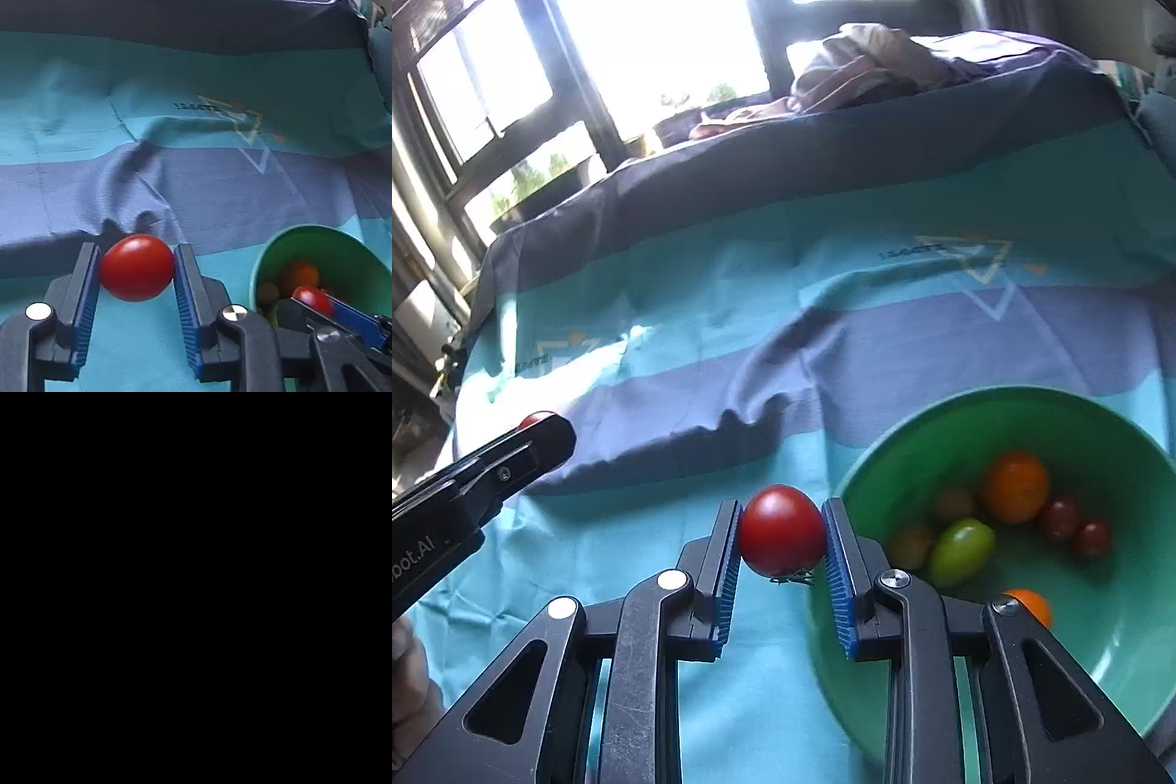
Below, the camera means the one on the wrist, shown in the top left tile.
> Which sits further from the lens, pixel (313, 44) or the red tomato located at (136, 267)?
pixel (313, 44)
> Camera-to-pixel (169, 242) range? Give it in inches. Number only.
11.0
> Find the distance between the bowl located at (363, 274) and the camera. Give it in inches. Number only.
12.1
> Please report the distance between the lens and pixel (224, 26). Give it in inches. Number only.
21.1
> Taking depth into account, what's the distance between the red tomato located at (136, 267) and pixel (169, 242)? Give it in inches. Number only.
6.8
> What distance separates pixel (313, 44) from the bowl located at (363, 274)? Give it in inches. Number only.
19.7
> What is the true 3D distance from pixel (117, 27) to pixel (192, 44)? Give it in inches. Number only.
6.0
